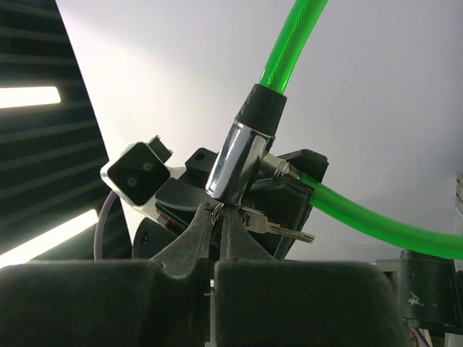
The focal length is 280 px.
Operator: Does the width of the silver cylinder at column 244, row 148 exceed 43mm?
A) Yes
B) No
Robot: B
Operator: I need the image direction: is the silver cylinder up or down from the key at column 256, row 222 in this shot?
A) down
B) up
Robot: B
